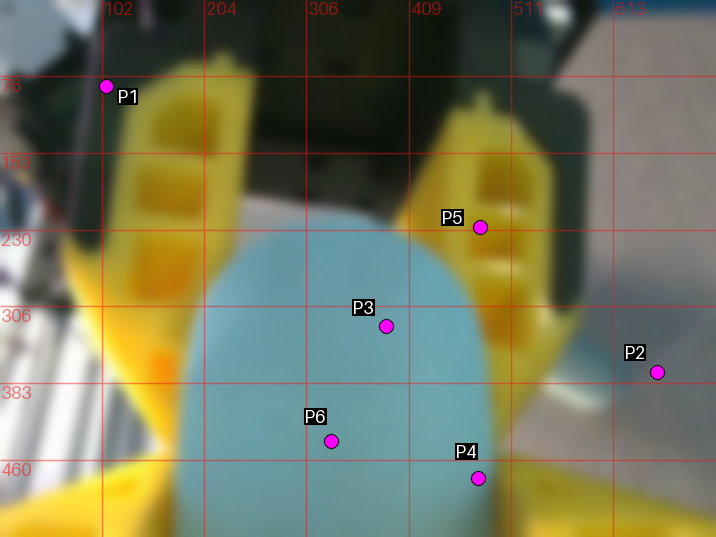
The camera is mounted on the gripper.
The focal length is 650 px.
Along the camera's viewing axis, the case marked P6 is 3.1 inches out.
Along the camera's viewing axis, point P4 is 3.3 inches out.
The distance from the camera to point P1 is 4.0 inches.
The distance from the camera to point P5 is 4.5 inches.
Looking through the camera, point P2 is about 18.1 inches away.
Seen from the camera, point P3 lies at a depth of 3.4 inches.
